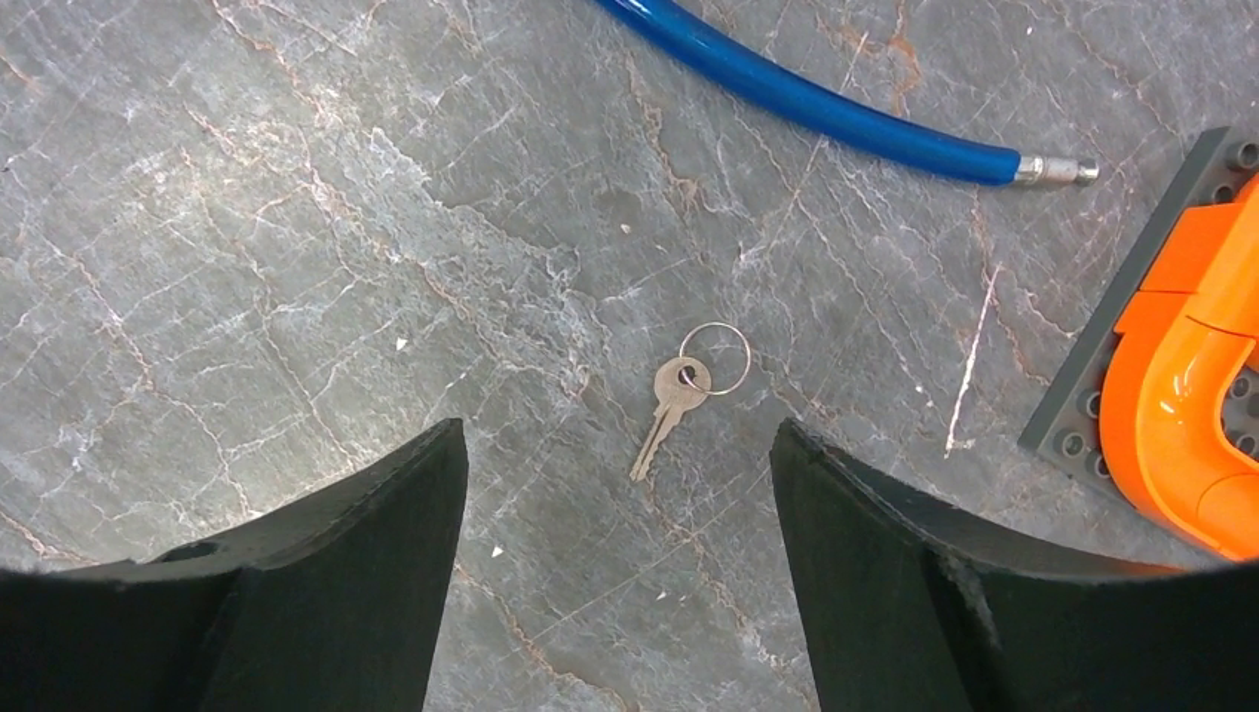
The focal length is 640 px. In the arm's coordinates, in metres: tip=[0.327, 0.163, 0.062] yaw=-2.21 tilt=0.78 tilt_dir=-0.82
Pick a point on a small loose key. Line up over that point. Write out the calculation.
Small loose key: at (667, 404)
Going straight down, the gripper lands at: (590, 390)
Error right in the picture ~ 0.023 m
Error up in the picture ~ -0.004 m
Picture right, in the arm's axes = (cos(yaw), sin(yaw)) = (cos(-2.21), sin(-2.21)) = (-0.597, -0.803)
Picture up, in the arm's axes = (-sin(yaw), cos(yaw)) = (0.803, -0.597)
Move = error right * picture right + error up * picture up = 0.023 * (-0.597, -0.803) + (-0.004) * (0.803, -0.597) = (-0.017, -0.016) m
New position = tip + move = (0.327, 0.163) + (-0.017, -0.016) = (0.310, 0.147) m
Length of the move = sqrt((-0.017)**2 + (-0.016)**2) = 0.023 m
Lined up already (within 0.02 m)? 0.023 >= 0.02, so no
